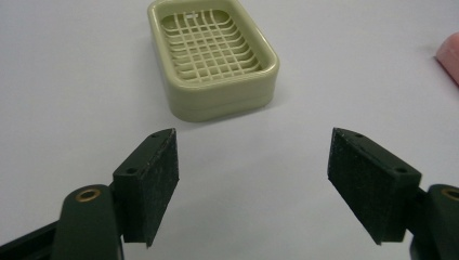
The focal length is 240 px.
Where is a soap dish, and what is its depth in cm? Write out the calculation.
Pixel: (219, 57)
Opposite edges: (162, 65), (266, 40)
Size in pixels = √((266 − 162)² + (65 − 40)²) = 107 px
True size ≈ 8.4 cm
Distance from the camera = focal length × true size / size in pixels = 240 × 8.4 / 107 = 18.8 cm
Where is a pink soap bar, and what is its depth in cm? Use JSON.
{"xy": [446, 60], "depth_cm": 22.7}
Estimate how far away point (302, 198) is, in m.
0.148
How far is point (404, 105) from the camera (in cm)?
20.0
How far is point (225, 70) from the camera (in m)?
0.192
